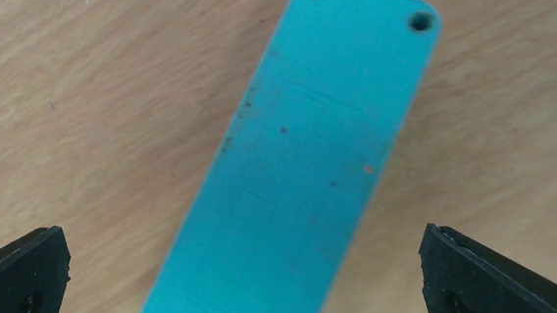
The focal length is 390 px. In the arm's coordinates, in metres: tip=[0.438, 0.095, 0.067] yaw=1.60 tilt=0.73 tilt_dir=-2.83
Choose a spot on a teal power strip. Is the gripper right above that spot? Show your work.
Teal power strip: pixel (302, 174)
Going straight down, the gripper lands at: (261, 241)
Offset right in the image ~ 0.013 m
Offset up in the image ~ 0.020 m
Image right, in the arm's axes = (cos(yaw), sin(yaw)) = (cos(1.60), sin(1.60)) = (-0.029, 1.000)
Image up, in the arm's axes = (-sin(yaw), cos(yaw)) = (-1.000, -0.029)
Move = offset right * image right + offset up * image up = 0.013 * (-0.029, 1.000) + 0.020 * (-1.000, -0.029) = (-0.020, 0.012) m
Goal = tip + move = (0.438, 0.095) + (-0.020, 0.012) = (0.418, 0.107) m
Distance to move = sqrt((-0.020)**2 + 0.012**2) = 0.023 m
Lined up (within 0.02 m)? 0.023 >= 0.02, so no
